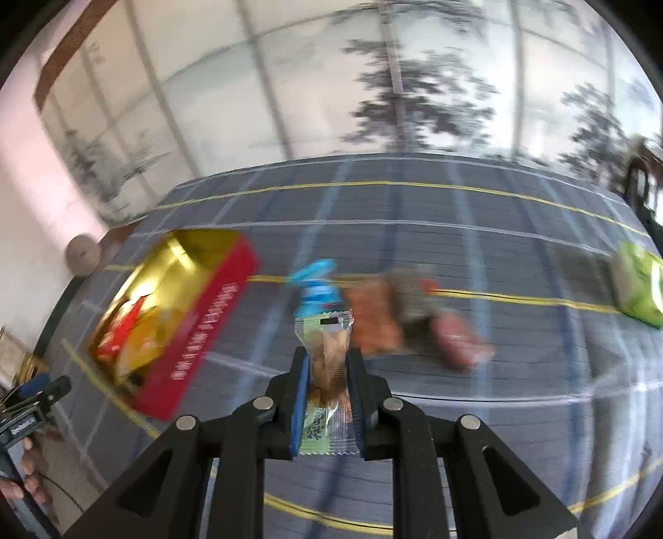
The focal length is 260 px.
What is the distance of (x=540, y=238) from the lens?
247 millimetres

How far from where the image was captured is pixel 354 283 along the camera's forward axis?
0.264 m

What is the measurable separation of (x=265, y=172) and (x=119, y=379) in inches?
19.24

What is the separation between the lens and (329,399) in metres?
0.097

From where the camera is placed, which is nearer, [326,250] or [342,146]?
[326,250]

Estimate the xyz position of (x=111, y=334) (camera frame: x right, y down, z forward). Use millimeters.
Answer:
(-268, 60, 230)

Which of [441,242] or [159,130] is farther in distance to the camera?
[159,130]

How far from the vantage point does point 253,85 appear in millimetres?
744

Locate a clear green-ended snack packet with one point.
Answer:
(327, 356)

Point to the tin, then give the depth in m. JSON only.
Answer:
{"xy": [194, 324], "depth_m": 0.228}

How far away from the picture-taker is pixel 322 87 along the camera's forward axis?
28.29 inches

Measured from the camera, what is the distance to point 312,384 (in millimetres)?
101

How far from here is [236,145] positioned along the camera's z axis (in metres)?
0.970

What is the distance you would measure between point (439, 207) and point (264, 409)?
34.1 cm

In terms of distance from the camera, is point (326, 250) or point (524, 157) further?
point (524, 157)

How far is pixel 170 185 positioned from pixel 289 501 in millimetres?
1543

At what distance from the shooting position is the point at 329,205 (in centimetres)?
37.0

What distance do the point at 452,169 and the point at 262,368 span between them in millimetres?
439

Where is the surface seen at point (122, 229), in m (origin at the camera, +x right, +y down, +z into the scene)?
(-1.702, -0.475, 1.580)

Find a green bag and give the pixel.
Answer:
(638, 285)
